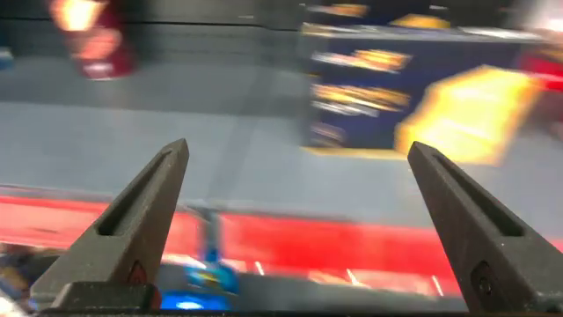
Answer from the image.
The picture puts the point at x=372, y=303 at a depth of 54 cm.
Going straight from the point at x=367, y=275 to the point at x=397, y=276 covers 2 cm.
Measured from the camera, the closer of the point at x=53, y=127 and the point at x=371, y=188 is the point at x=371, y=188.
Of the point at x=201, y=46 and the point at x=140, y=143, the one nearer the lens is the point at x=140, y=143.
A string stretched from the point at x=201, y=46 to the point at x=140, y=143 would measure 23 cm.
The point at x=371, y=188 and the point at x=372, y=303 are 40 cm apart.
